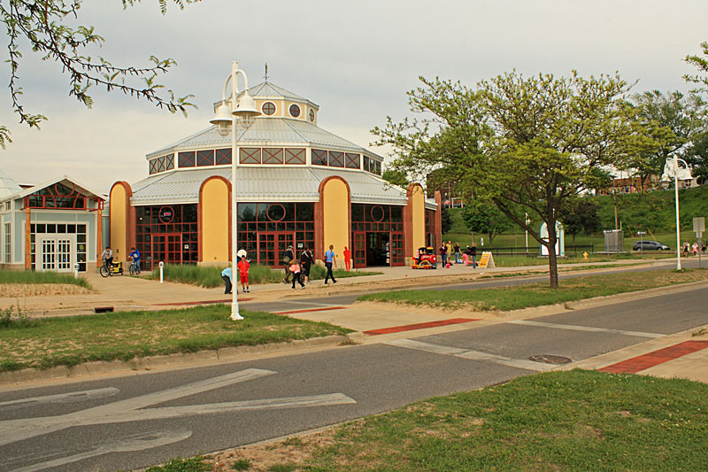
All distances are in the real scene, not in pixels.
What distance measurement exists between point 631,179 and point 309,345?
13.3 m

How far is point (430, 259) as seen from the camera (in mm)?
37219

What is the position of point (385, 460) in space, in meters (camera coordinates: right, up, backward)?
(0.25, -1.79, -4.44)

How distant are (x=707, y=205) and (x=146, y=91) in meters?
88.1

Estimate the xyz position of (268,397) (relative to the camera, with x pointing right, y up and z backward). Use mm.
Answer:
(-1039, -1960, -6781)

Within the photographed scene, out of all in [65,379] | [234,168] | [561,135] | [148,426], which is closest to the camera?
[148,426]

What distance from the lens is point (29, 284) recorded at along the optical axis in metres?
20.6

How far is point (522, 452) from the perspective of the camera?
177 inches

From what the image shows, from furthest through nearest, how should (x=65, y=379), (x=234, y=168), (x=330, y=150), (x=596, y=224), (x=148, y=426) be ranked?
1. (x=596, y=224)
2. (x=330, y=150)
3. (x=234, y=168)
4. (x=65, y=379)
5. (x=148, y=426)

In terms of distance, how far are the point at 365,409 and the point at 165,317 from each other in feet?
26.7

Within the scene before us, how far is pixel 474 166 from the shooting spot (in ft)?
60.0

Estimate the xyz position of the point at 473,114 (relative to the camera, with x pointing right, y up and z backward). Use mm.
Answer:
(4032, 4077, -18734)

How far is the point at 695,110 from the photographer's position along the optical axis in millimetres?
75438

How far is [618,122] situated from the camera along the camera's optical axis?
689 inches

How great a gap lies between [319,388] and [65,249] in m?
34.2

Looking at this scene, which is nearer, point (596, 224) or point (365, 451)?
point (365, 451)

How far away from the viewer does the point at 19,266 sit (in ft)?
112

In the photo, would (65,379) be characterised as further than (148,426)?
Yes

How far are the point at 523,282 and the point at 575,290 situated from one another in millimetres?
6621

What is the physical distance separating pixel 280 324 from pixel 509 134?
36.8 feet

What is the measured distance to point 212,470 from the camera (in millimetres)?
4328

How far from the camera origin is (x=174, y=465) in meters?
4.36

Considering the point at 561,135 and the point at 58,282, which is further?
the point at 58,282
